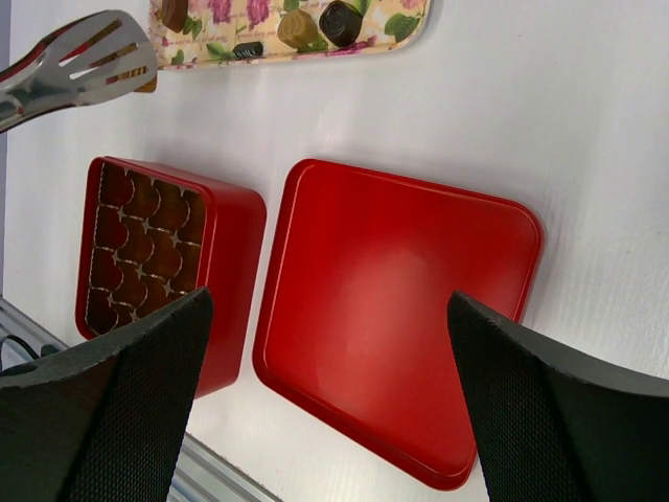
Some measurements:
A puck slides from the red box at (150,251) horizontally toward the right border of the image. Will it go over the image's central vertical line? yes
If the robot was trying to centre the floral tray at (220,25), did its aim overshoot to the right? yes
